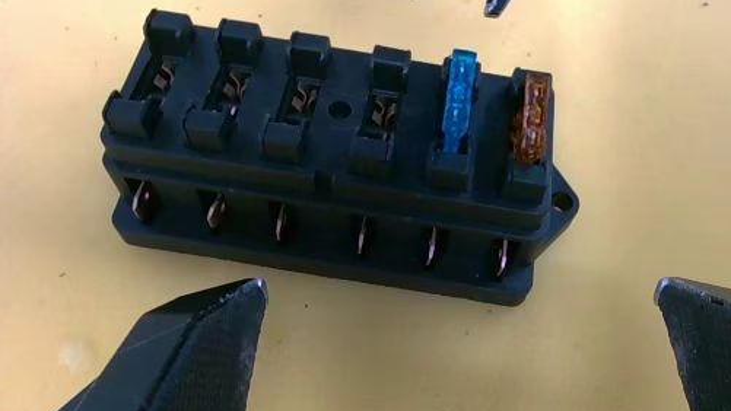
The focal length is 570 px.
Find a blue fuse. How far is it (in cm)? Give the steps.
Position in the image: (458, 96)
Endpoints: (452, 151), (464, 51)
Apparent span = √((464 - 452)² + (151 - 51)²) = 101 px
Physical span ≈ 2.0 cm
Depth = focal length · physical span / apparent span = 570 · 2.0 / 101 = 11.3 cm
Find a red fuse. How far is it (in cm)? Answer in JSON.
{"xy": [530, 137], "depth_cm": 11.0}
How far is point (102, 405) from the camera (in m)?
0.061
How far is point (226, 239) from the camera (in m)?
0.125
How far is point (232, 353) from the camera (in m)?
0.084
